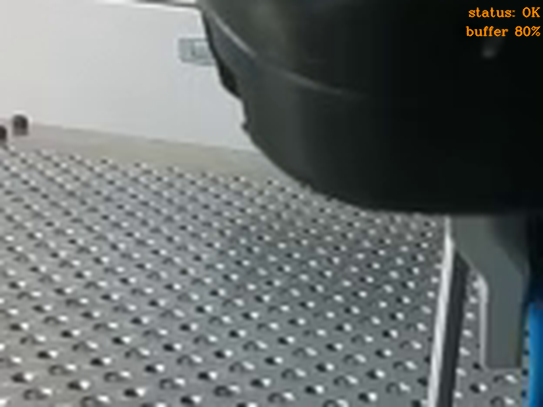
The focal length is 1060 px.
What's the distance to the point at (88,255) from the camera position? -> Somewhere near 20.3 inches.
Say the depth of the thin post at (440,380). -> Depth: 11.6 inches.
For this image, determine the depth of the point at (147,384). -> 15.4 inches, roughly.
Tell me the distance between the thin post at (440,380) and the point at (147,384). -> 5.2 inches or so.
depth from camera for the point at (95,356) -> It's roughly 16.2 inches from the lens.
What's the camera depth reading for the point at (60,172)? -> It's about 25.3 inches away.
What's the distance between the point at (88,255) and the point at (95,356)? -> About 4.4 inches apart.
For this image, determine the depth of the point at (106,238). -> 21.3 inches or so.
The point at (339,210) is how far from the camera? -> It's roughly 23.8 inches from the lens.
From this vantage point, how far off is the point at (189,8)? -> Its depth is about 46.3 inches.
